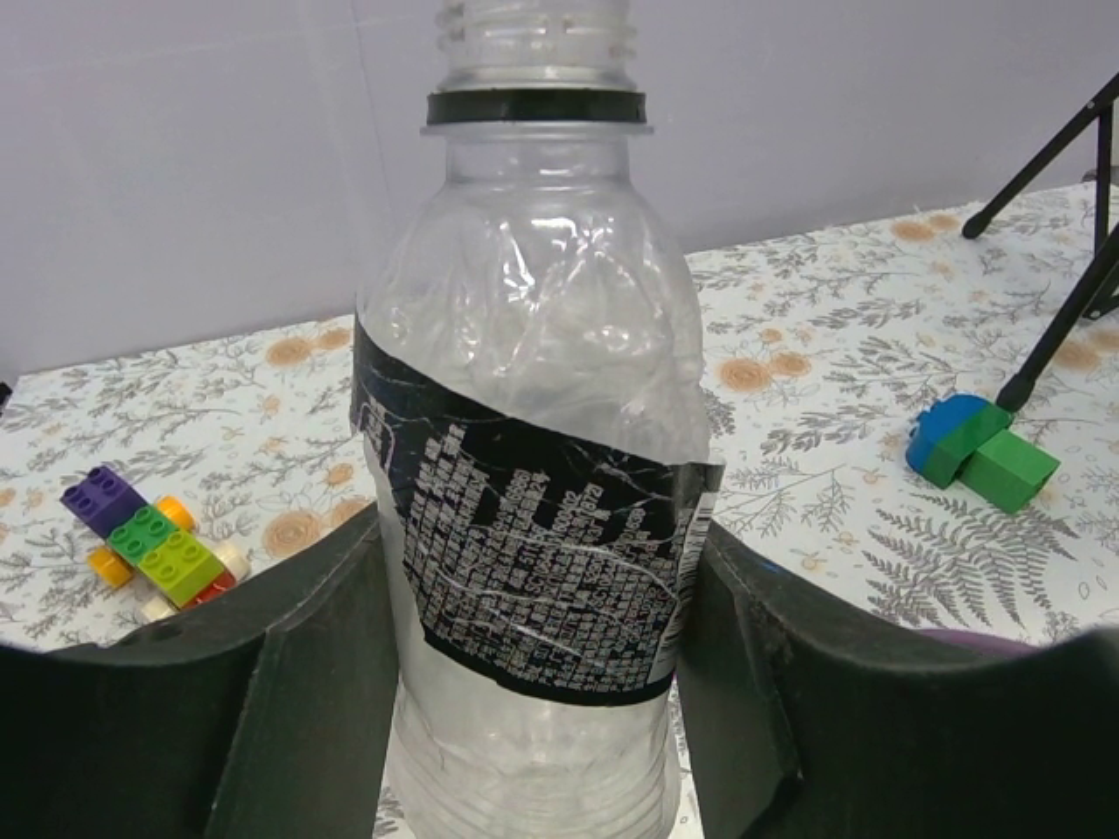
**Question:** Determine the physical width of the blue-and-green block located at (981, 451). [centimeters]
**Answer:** Approximately 5.6 cm.

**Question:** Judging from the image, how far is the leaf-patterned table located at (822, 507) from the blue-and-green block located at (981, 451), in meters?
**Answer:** Just about 0.106 m.

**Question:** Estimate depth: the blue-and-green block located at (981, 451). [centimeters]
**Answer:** Close to 43.9 cm.

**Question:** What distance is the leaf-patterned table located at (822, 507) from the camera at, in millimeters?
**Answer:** Maybe 454 mm.

